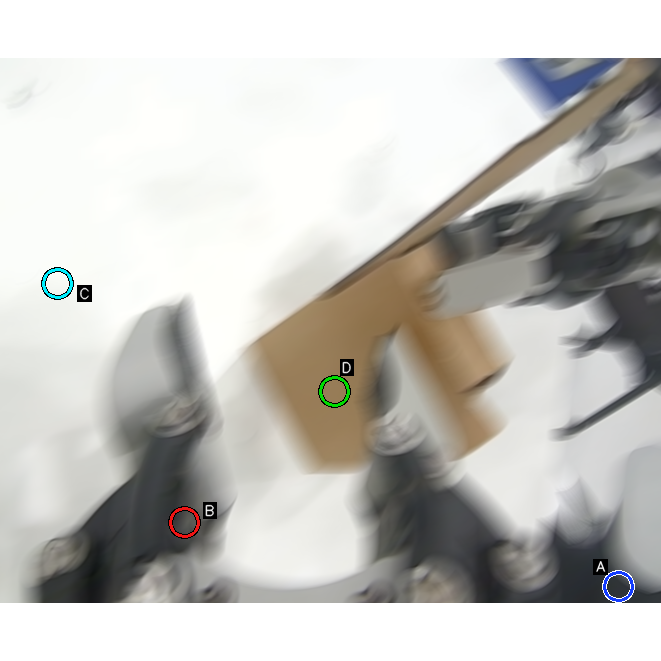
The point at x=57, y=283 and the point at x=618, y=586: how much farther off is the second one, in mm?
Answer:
288 millimetres.
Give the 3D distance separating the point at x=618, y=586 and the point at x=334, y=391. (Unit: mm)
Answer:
About 521 millimetres apart.
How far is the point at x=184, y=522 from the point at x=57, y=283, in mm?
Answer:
Best guess: 147 millimetres.
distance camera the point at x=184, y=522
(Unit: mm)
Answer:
Somewhere near 71 millimetres.
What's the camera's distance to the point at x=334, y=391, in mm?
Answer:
Around 179 millimetres.
